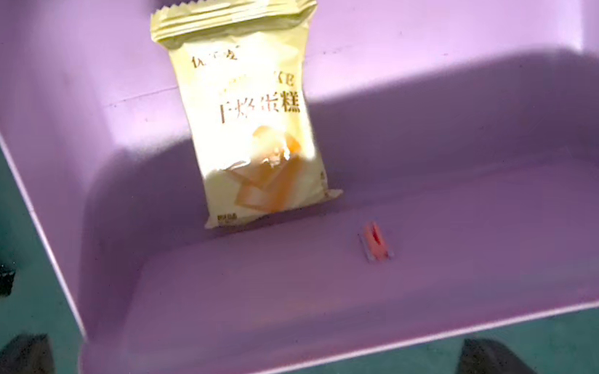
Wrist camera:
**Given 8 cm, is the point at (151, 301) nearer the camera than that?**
no

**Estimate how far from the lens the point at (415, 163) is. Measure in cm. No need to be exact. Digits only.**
20

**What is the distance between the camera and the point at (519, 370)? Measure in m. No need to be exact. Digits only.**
0.09

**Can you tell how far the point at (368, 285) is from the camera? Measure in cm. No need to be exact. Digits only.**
16

